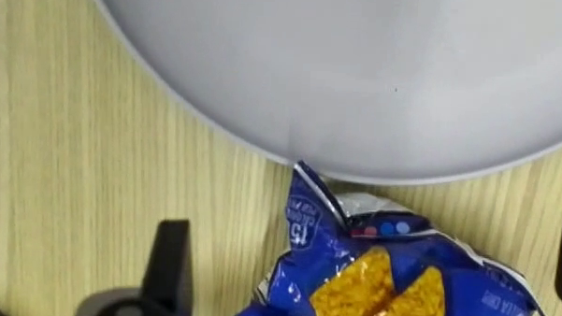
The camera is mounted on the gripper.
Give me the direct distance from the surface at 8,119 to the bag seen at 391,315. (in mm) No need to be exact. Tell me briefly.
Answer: Close to 172 mm.
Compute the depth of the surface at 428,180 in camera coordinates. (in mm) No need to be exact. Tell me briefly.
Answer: Roughly 278 mm from the viewpoint.
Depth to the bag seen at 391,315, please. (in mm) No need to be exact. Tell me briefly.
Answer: Roughly 247 mm from the viewpoint.
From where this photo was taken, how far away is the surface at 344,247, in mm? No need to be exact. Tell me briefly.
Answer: The surface at 344,247 sits about 250 mm away.
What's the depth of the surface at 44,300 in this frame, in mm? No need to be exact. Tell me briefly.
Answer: Close to 305 mm.
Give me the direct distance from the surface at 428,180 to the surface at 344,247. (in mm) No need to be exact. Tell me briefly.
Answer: About 52 mm apart.
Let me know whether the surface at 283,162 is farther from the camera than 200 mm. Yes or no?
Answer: Yes
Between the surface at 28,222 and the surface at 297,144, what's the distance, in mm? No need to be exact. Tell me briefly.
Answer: The distance is about 123 mm.
